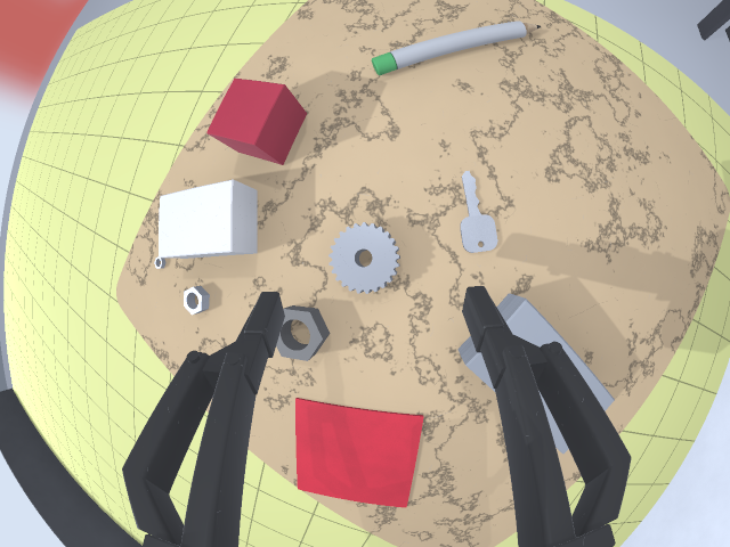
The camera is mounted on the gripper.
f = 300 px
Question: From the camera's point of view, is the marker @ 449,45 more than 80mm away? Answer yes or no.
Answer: yes

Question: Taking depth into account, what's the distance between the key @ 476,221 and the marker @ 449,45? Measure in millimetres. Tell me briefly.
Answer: Around 131mm.

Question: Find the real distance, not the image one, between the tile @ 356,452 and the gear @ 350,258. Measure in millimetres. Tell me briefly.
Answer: Around 143mm.

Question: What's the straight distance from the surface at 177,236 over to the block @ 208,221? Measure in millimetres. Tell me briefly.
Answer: Estimated: 30mm.

